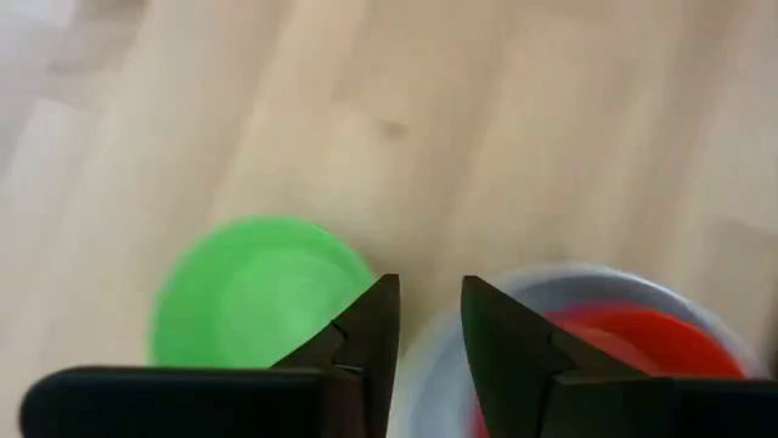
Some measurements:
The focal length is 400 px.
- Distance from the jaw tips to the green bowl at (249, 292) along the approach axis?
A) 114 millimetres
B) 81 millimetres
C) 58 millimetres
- A
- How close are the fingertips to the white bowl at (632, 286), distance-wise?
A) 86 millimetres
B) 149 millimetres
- B
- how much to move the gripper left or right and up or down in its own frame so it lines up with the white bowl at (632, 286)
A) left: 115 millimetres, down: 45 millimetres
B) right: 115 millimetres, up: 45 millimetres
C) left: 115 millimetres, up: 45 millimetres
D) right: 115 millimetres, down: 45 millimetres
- D
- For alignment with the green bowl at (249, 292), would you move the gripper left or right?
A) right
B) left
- B
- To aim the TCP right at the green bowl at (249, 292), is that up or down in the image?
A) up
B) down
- B
